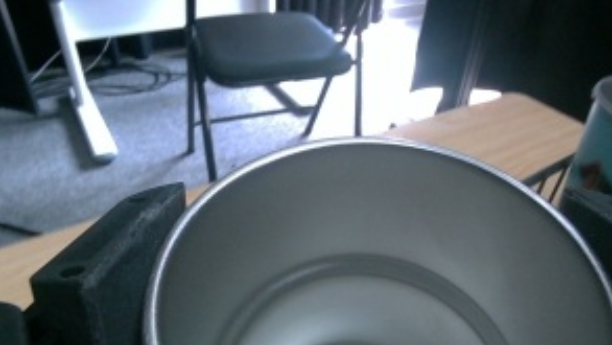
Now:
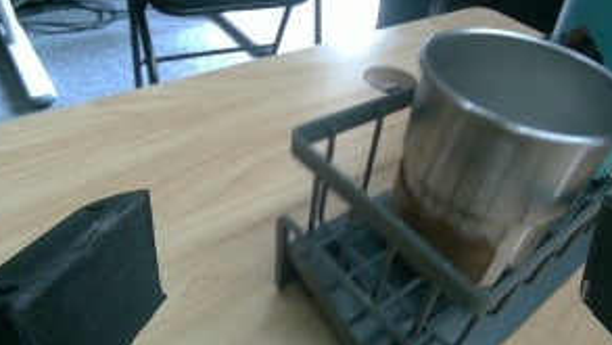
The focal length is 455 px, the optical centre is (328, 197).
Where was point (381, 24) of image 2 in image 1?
[416, 84]
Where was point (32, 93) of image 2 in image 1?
[96, 151]
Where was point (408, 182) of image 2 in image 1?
hidden
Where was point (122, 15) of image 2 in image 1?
[176, 78]
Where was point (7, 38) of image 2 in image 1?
[76, 101]
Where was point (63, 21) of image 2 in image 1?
[124, 84]
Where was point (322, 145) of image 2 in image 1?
hidden
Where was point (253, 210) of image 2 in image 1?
hidden
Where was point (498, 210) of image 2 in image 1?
hidden
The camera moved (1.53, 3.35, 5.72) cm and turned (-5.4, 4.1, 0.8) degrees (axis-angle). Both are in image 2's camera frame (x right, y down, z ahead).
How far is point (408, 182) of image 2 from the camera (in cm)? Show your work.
Same point in image 1: hidden, so can't triangulate
Depth by eye ≈ 17.9 cm
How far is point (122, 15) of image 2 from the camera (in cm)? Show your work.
Same point in image 1: (176, 78)
Lens distortion: small
Corrected for the turn = (176, 78) rotated by (5.4, -4.1, -0.8) degrees = (131, 29)
Parallax in y = 29 - 15 = 14 px
Pixels from centre = 29 - 197 = -168 px
Depth = (focal length * move down - pixels from centre * move ahead) / parallax = (455 * 3.35 - (-168) * 5.72) / 14 = (1524.25 - (-960.96)) / 14 = 2485.21 / 14 = 177.5 cm
